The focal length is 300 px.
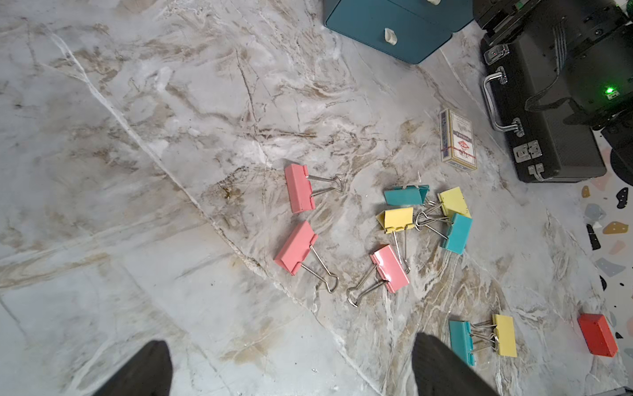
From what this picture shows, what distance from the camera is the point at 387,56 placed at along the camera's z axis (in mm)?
487

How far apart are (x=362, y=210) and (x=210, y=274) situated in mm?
202

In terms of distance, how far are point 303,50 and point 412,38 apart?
0.176 m

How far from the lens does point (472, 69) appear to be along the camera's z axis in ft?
2.005

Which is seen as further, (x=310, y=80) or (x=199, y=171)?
(x=310, y=80)

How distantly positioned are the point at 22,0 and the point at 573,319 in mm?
882

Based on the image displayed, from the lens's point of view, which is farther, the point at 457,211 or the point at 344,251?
the point at 457,211

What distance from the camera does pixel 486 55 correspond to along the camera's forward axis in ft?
2.059

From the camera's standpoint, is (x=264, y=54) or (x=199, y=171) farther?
(x=264, y=54)

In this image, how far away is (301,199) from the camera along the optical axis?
1.091 feet

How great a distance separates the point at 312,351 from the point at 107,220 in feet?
0.758

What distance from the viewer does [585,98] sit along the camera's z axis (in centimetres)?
28.6

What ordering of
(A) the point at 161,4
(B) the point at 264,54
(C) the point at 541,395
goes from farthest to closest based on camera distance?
(C) the point at 541,395
(B) the point at 264,54
(A) the point at 161,4

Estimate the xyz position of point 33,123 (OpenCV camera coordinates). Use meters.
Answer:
(-0.240, -0.059, 0.230)

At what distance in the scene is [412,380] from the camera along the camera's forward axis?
0.374 metres

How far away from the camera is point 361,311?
35.8 cm

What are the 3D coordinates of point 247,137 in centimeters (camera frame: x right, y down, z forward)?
(-8.0, -6.3, 32.9)

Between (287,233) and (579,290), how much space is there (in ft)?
2.008

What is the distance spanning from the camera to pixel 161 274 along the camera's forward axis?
0.258m

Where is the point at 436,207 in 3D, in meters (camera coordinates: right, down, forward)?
(0.175, 0.012, 0.458)

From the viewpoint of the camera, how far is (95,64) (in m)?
0.263

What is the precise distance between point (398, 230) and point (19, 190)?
389mm

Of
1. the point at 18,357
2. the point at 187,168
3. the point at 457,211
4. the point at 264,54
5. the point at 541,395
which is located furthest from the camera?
the point at 541,395
